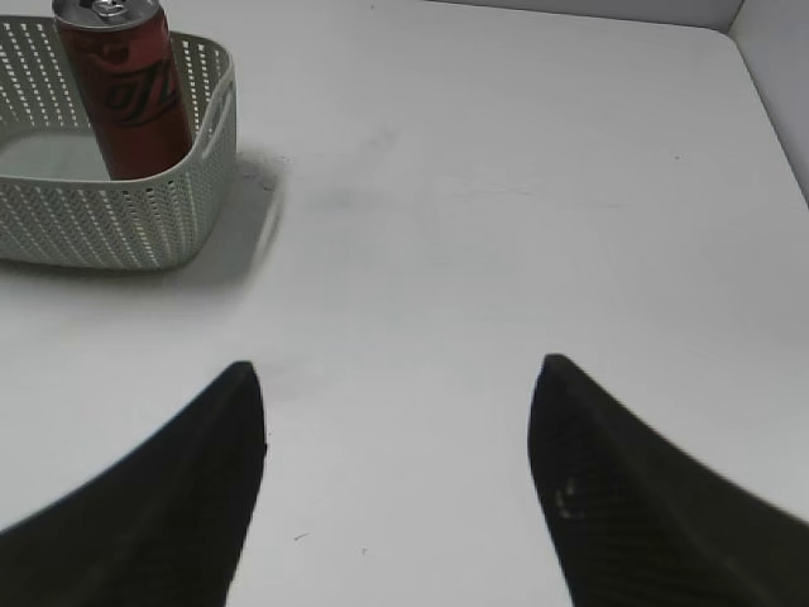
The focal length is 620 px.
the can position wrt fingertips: 13.6 cm to the left / 5.3 cm up / 23.5 cm forward
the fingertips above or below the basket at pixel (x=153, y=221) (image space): below
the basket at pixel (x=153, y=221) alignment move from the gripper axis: 13.1 cm to the left / 3.8 cm down
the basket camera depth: 34.0 cm
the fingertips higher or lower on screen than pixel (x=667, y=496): higher
